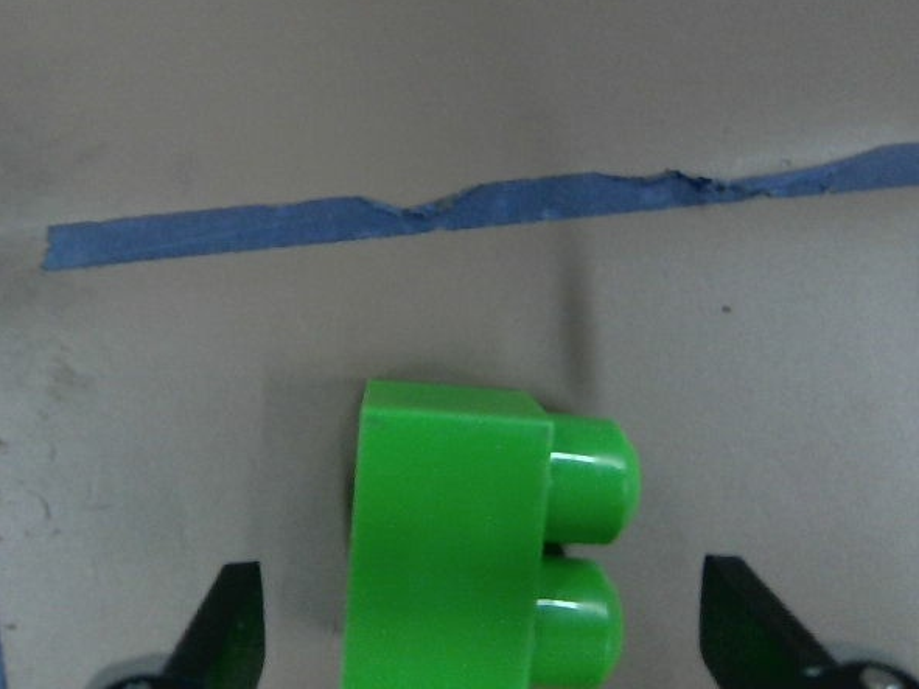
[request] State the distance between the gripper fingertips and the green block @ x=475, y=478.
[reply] Distance is 3.6 centimeters.
